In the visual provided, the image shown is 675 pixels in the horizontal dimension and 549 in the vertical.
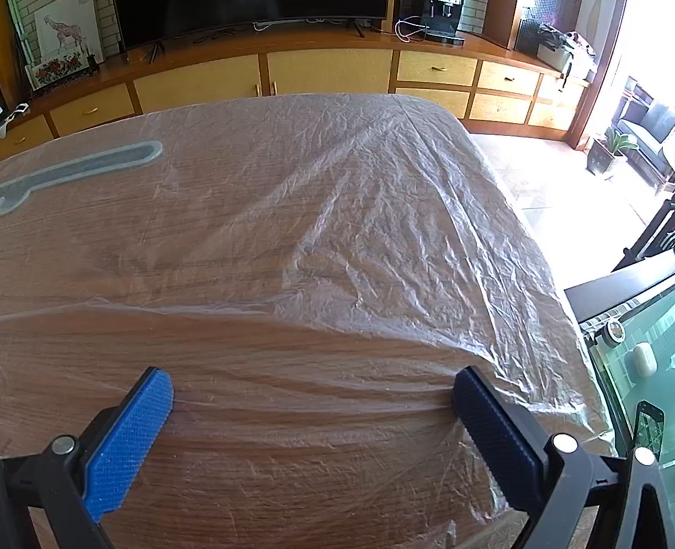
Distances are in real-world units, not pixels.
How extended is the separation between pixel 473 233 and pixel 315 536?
0.492 feet

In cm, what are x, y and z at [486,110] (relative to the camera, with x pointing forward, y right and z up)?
(159.1, 83.4, 90.2)

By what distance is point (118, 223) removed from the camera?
156mm

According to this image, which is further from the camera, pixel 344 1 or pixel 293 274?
pixel 344 1

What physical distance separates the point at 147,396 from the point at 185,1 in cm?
165.1

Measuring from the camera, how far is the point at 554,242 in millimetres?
1242

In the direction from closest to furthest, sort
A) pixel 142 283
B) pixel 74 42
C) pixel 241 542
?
pixel 241 542 < pixel 142 283 < pixel 74 42

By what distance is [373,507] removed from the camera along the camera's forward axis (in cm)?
9.0

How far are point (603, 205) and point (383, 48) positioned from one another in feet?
4.723

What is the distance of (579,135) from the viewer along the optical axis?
66.68 inches

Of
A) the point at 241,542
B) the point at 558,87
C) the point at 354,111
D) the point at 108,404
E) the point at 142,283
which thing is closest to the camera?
the point at 241,542

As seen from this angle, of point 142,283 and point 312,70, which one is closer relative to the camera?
point 142,283

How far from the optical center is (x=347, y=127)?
0.704 ft

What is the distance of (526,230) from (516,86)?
6.192 ft

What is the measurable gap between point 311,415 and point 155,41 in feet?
5.633

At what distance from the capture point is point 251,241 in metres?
0.152

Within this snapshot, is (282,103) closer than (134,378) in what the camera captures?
No

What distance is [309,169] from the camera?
18.5 cm

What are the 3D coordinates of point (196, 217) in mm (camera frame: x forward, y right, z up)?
(160, -71, 29)

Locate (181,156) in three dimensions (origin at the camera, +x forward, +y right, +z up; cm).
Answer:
(19.2, -9.9, 7.6)

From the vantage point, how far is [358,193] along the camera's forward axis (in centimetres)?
17.4

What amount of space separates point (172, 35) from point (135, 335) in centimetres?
164.6

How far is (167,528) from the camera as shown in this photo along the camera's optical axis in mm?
79
